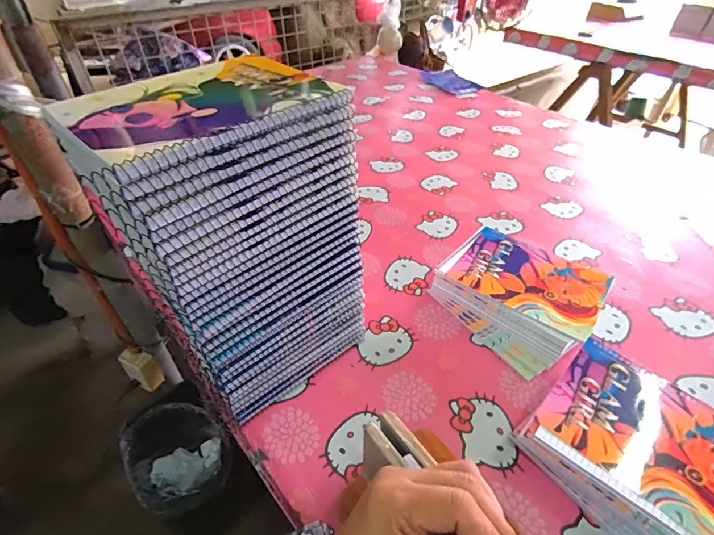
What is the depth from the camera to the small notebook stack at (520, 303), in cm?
57.9
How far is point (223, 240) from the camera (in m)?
0.351
